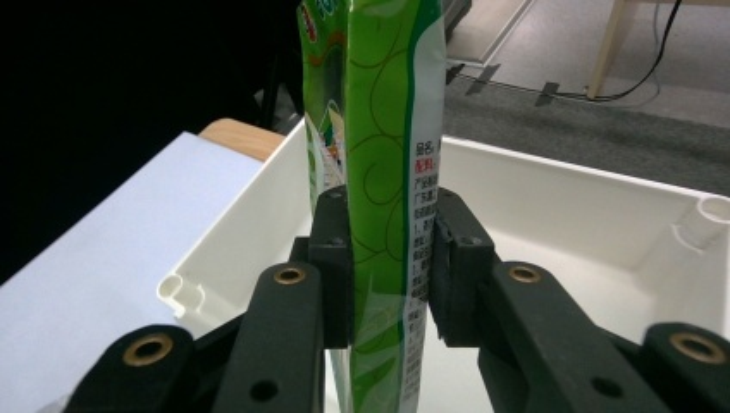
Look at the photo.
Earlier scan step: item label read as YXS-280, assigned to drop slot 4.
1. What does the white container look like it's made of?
plastic
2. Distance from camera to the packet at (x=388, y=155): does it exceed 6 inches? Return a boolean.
False
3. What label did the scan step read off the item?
YXS-280
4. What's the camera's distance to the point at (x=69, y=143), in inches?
38.3 inches.
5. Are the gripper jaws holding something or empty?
holding something
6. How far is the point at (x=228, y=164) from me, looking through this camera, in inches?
17.6 inches.
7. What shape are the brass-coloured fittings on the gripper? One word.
round
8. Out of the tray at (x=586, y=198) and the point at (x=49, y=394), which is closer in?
The tray at (x=586, y=198).
